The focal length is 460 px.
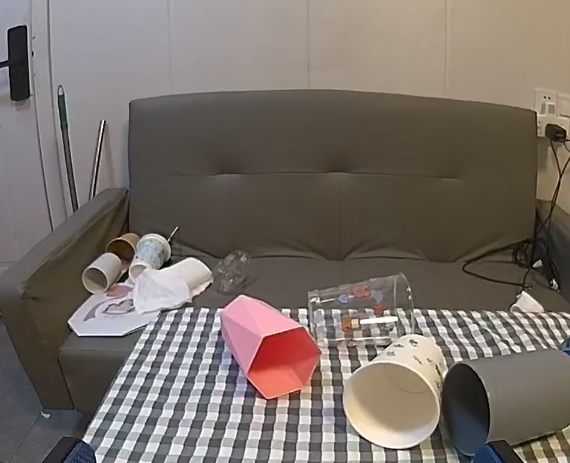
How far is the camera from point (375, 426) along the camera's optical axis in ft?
1.029

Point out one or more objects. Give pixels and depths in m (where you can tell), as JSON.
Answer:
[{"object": "grey cup", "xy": [512, 399], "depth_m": 0.269}, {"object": "white paper cup", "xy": [397, 392], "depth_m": 0.301}, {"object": "grey sofa", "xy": [338, 199], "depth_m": 1.216}, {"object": "pink faceted cup", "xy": [271, 347], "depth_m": 0.358}, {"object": "clear printed glass", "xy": [360, 310]}]

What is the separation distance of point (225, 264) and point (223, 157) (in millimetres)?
338

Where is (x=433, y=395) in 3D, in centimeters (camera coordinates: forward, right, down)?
(28.4, 10.2, 10.9)

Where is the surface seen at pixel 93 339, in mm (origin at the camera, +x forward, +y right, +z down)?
(862, -394, 210)

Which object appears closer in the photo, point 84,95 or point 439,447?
point 439,447

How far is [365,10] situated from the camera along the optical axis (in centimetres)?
118.6

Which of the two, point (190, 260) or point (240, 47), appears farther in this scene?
point (240, 47)

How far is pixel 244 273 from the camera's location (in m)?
1.058

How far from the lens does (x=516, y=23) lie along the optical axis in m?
1.158

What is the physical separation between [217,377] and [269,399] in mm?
57

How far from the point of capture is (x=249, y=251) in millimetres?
1243

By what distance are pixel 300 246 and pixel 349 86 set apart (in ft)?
1.574

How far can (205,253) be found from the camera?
124.9 centimetres

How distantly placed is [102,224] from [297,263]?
525 millimetres

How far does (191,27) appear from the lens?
122.3 centimetres

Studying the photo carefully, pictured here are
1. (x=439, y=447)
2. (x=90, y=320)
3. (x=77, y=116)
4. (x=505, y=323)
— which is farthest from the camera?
(x=77, y=116)

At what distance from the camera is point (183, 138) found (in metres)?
1.230
